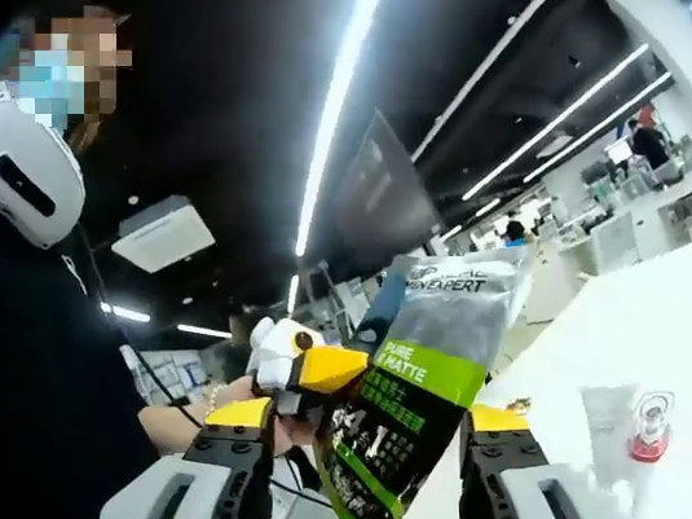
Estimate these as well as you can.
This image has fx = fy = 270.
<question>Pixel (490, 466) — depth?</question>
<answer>I'd say 5.2 cm.</answer>
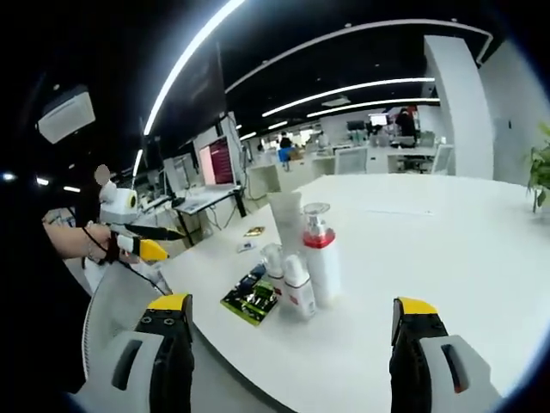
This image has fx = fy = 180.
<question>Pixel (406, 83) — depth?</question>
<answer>I'd say 332.7 cm.</answer>
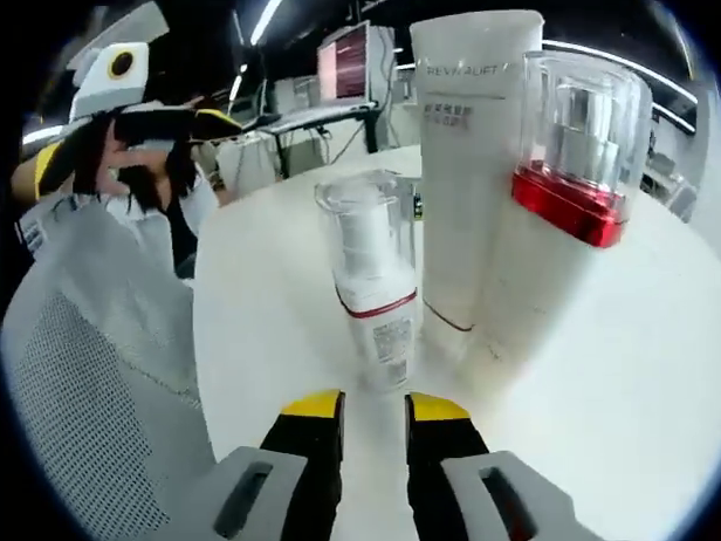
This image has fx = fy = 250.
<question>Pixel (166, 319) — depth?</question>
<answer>I'd say 19.8 cm.</answer>
